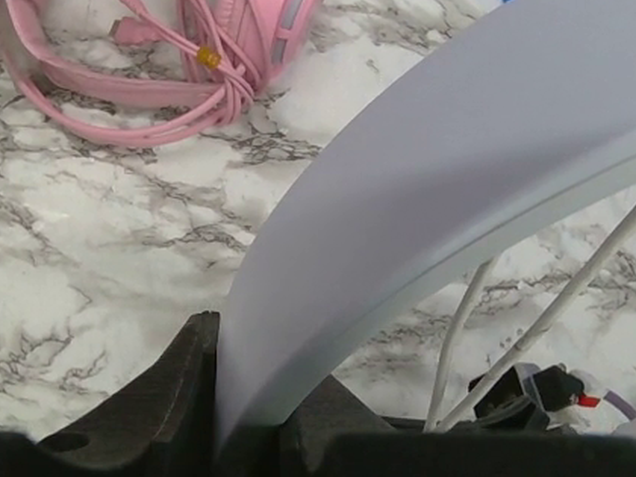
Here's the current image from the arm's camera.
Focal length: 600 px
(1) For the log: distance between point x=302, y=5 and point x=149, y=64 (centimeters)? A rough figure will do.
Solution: 12 centimeters
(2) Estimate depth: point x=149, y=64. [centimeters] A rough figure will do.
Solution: 40 centimeters
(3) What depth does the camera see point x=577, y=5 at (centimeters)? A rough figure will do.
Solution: 6 centimeters
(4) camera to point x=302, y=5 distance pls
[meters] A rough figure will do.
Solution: 0.35 meters
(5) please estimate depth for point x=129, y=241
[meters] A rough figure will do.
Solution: 0.39 meters
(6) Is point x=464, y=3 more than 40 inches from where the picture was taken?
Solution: Nope
